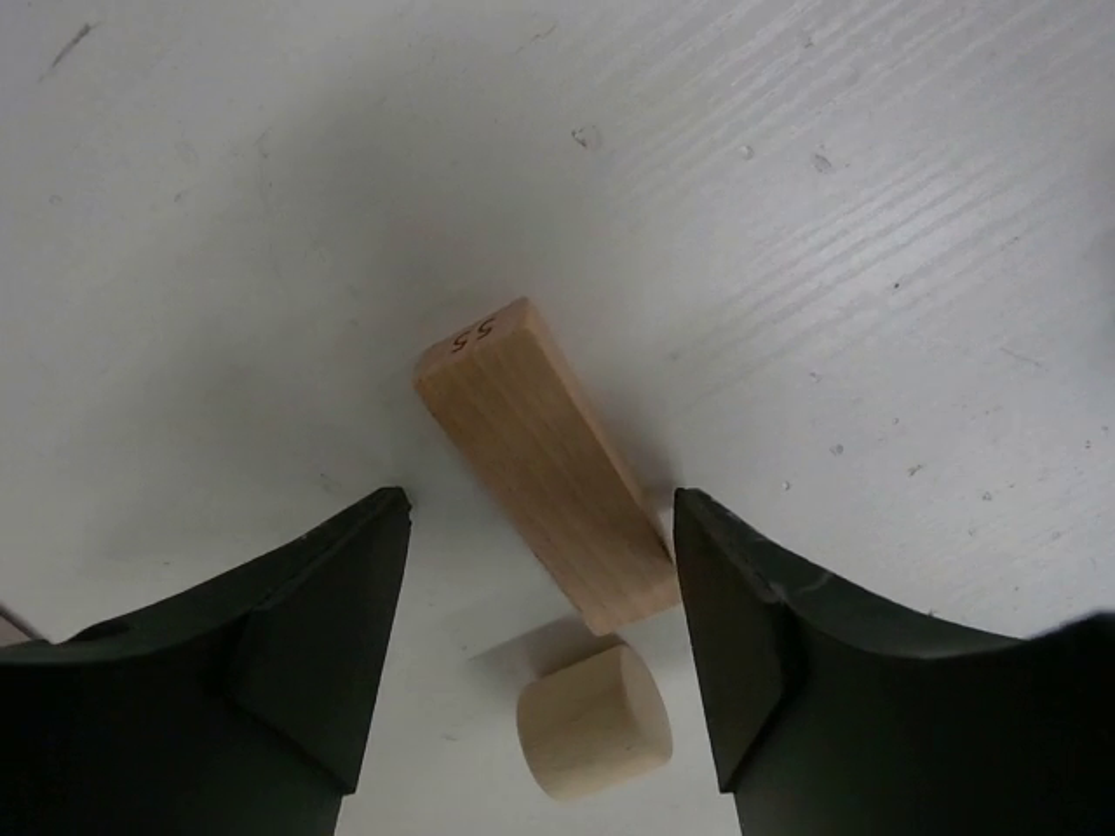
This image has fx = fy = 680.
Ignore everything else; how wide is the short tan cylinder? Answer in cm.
Best guess: 3.7 centimetres.
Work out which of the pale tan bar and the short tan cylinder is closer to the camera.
It's the pale tan bar.
